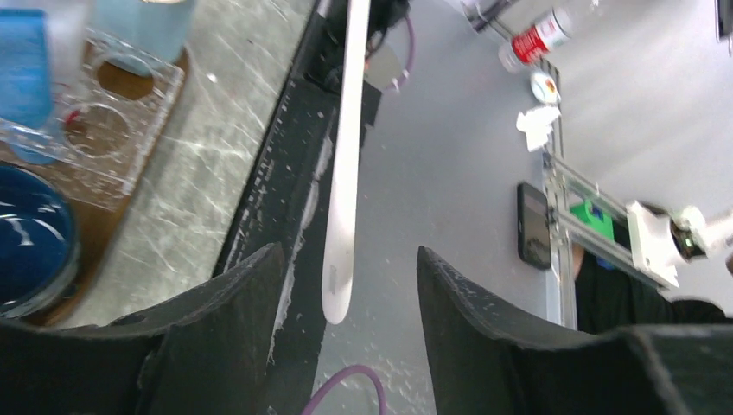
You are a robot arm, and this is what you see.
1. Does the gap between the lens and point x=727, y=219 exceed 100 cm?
Nope
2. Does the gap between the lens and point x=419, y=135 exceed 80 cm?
Nope
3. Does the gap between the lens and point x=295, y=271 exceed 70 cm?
Nope
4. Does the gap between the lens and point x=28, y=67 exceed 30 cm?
Nope
